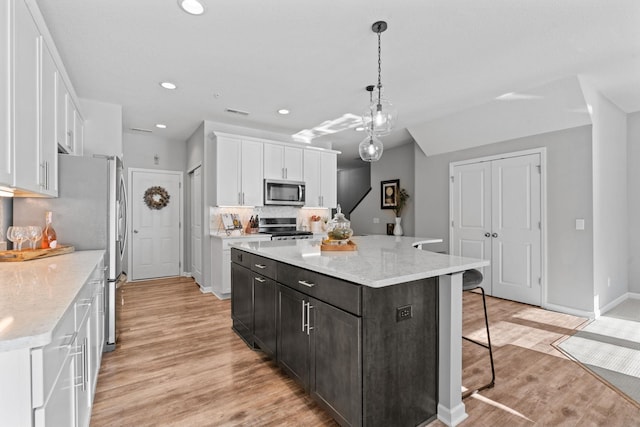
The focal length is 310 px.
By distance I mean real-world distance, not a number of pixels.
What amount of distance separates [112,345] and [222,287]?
68.8 inches

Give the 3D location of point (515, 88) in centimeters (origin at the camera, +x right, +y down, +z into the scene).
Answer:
(235, -150, 369)

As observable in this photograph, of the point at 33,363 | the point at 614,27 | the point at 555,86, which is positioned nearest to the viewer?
the point at 33,363

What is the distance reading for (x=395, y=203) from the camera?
6672 millimetres

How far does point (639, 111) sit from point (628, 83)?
4.48 ft

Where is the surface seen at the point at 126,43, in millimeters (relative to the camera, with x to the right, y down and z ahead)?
(-1693, -1487, 2680)

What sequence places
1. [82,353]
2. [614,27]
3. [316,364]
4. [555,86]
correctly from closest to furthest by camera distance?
1. [82,353]
2. [316,364]
3. [614,27]
4. [555,86]

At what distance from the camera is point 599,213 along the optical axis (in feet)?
12.3

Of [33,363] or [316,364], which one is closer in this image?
[33,363]

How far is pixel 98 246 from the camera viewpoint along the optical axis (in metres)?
2.68

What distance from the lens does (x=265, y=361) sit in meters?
2.56

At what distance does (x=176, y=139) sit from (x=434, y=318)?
5.85 meters

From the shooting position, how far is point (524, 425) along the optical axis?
1.81 meters

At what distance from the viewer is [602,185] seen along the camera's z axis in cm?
384

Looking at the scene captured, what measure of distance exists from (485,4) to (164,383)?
3589 millimetres

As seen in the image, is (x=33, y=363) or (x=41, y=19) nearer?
(x=33, y=363)

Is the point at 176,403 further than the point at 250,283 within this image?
No

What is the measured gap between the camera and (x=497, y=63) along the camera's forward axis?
9.98ft

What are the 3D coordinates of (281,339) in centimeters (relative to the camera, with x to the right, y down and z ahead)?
(-28, 92, 223)

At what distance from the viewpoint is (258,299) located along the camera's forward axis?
2.59m

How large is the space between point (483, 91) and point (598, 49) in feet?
3.61

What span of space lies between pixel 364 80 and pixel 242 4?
1.63m

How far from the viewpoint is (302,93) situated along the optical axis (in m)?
3.83
